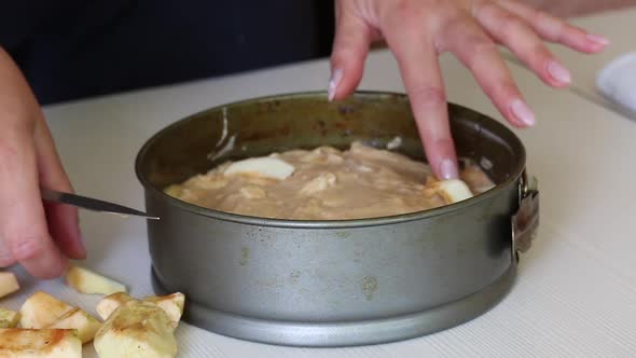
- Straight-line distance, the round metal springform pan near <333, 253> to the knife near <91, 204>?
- 0.165 m
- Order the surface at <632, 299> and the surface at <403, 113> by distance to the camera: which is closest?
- The surface at <632, 299>
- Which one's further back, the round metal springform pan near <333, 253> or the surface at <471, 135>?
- The surface at <471, 135>
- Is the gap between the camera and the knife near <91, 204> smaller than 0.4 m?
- No
